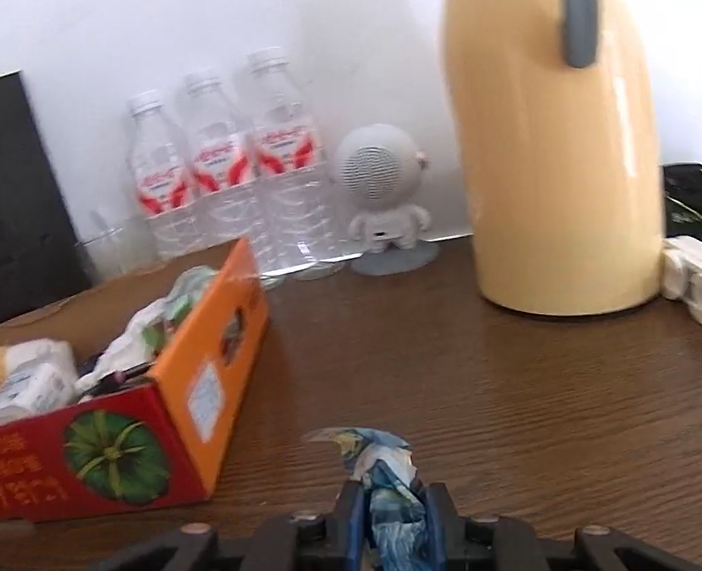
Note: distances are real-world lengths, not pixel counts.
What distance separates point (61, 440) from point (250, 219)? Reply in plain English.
That's roughly 29.6 cm.

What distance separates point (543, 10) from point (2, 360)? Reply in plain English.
That's roughly 48.9 cm.

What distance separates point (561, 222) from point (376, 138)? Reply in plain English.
That's roughly 19.8 cm.

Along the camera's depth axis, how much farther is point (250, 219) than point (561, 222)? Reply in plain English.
Point (250, 219) is farther by 18.3 cm.

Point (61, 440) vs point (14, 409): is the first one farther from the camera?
no

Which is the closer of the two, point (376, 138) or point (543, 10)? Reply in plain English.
That would be point (543, 10).

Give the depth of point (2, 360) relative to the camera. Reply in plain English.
Looks like 38.1 cm.

